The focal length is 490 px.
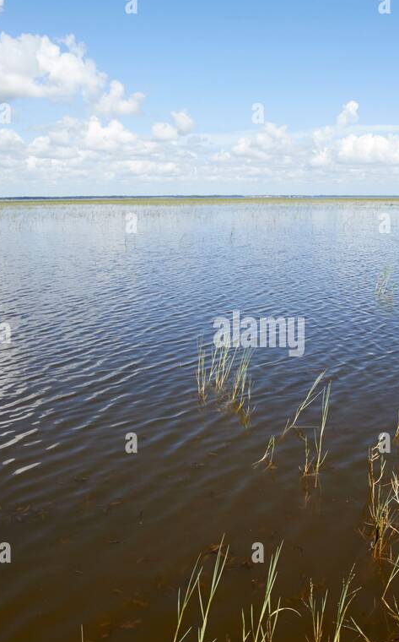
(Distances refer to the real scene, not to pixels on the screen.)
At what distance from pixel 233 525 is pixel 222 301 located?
15.5 metres

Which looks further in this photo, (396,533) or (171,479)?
(171,479)

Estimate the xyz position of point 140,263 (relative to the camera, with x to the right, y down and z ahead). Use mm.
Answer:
(-3741, -3616, 33474)

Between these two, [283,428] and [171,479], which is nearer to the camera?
[171,479]

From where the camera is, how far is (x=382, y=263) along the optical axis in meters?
32.0

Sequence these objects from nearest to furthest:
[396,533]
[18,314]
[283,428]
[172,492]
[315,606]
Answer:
1. [315,606]
2. [396,533]
3. [172,492]
4. [283,428]
5. [18,314]

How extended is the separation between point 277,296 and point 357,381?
1093 centimetres

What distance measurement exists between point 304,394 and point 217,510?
5029mm

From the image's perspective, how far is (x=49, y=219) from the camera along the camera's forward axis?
77.0 metres

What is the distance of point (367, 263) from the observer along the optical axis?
32.2m

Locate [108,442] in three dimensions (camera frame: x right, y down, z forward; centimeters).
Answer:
(-182, 249, 997)

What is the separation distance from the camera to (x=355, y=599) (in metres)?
5.69

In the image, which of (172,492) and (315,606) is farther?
(172,492)

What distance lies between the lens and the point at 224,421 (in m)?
10.7

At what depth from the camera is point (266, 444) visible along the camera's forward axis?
970cm

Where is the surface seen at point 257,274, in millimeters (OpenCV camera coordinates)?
(3539, -2693, 29083)

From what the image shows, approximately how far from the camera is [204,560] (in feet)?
21.6

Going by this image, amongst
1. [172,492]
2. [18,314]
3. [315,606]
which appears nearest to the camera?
[315,606]

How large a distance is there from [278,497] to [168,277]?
845 inches

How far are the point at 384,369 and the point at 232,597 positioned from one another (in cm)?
897

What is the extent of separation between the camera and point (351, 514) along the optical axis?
7.33m

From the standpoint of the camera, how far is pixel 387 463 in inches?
340

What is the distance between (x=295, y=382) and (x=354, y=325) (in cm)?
587
